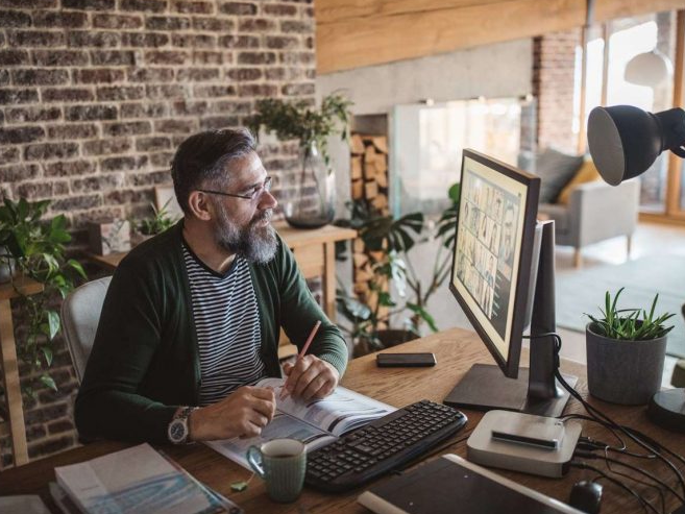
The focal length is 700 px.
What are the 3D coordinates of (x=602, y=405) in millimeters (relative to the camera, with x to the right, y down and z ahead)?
(546, 311, 1475)

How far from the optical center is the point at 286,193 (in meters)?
3.58

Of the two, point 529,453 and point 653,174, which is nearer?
point 529,453

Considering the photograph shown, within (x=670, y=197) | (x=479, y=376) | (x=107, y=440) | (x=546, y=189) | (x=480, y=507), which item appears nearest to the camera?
(x=480, y=507)

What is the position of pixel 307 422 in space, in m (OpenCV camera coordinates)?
(-0.07, 0.34, 1.42)

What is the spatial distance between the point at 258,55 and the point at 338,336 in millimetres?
1982

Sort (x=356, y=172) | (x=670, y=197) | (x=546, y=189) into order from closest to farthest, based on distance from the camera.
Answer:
(x=356, y=172) < (x=546, y=189) < (x=670, y=197)

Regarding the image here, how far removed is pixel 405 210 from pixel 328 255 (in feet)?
3.58

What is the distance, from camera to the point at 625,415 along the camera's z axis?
1422 mm

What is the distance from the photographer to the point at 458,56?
4406 mm

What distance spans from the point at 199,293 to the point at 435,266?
2530 mm

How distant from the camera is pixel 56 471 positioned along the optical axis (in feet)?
3.88

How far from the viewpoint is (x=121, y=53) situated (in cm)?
299

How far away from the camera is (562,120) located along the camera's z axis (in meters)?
8.08

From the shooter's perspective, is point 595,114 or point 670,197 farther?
point 670,197

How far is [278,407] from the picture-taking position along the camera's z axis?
1.50 m

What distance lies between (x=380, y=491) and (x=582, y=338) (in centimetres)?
361

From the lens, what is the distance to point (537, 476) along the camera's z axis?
120 centimetres

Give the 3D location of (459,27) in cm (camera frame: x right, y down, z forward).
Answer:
(70, -138, 421)

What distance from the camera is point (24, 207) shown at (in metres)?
2.51

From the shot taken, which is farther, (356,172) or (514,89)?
(514,89)

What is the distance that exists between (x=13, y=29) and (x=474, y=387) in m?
2.28

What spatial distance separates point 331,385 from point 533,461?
481 millimetres
